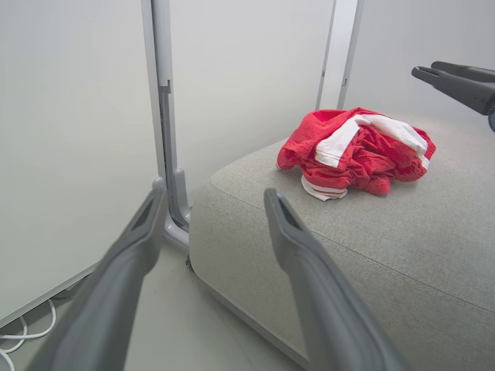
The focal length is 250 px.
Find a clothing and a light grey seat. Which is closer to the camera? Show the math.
Clothing: pixel (356, 148), depth ≈ 38.5 cm
Light grey seat: pixel (436, 246), depth ≈ 31.1 cm
Comparison: 31.1 < 38.5
Closer to the camera: light grey seat
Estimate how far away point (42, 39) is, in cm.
43.2
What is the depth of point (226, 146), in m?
0.953
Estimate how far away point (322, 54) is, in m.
1.321
